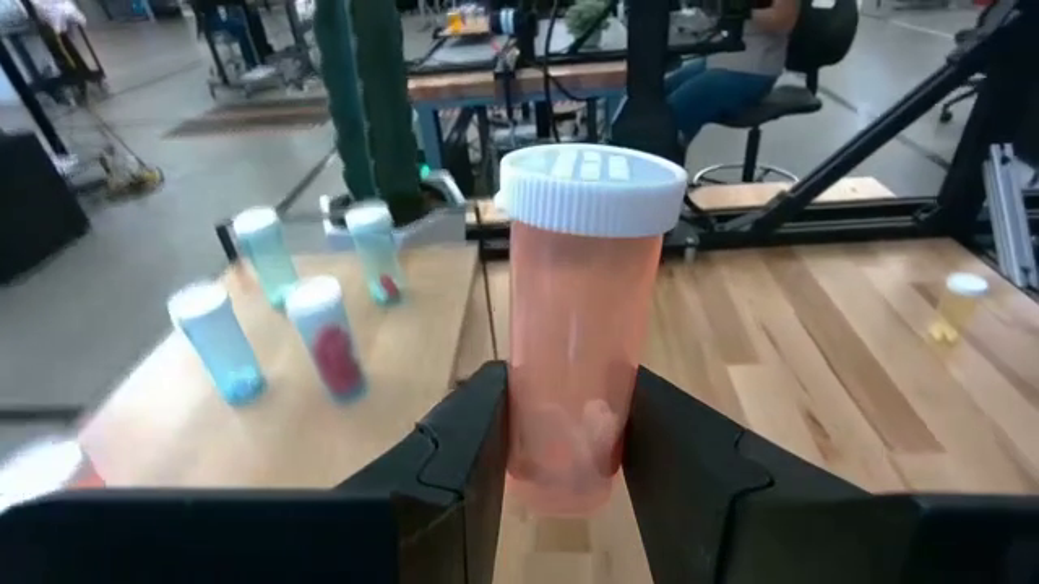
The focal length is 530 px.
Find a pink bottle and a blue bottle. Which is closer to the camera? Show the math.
Pink bottle: pixel (590, 197), depth ≈ 7.1 cm
Blue bottle: pixel (200, 309), depth ≈ 24.9 cm
Comparison: 7.1 < 24.9
Answer: pink bottle
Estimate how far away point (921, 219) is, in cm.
60.6
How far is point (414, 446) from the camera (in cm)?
6.8
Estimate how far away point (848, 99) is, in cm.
341.1
